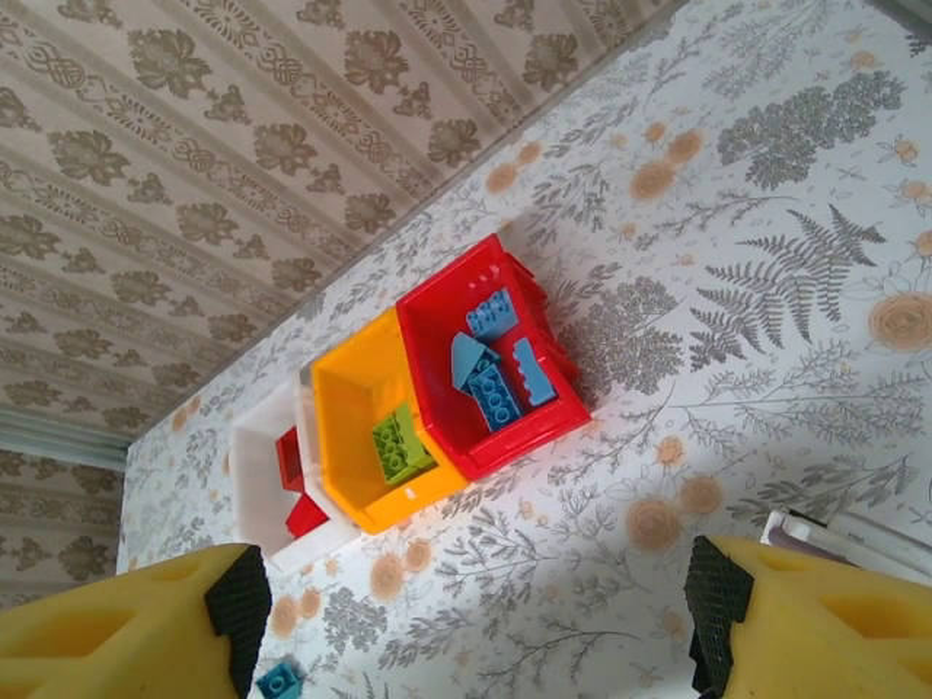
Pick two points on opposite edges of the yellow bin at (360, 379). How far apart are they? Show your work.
True span ~ 18.3 cm
Opposite edges: (338, 346), (408, 515)
Span in pixels = sqrt((408 - 338)**2 + (515 - 346)**2) = 183 px
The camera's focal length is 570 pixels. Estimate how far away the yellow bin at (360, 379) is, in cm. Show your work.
Distance from the camera = focal length * true span / span in pixels = 570 * 18.3 / 183 = 57.0 cm
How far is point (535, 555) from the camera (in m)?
0.460
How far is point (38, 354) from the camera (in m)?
0.780
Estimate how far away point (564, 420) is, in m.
0.449
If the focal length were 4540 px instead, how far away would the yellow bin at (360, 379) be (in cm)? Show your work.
Distance from the camera = focal length * true span / span in pixels = 4540 * 18.3 / 183 = 454.0 cm
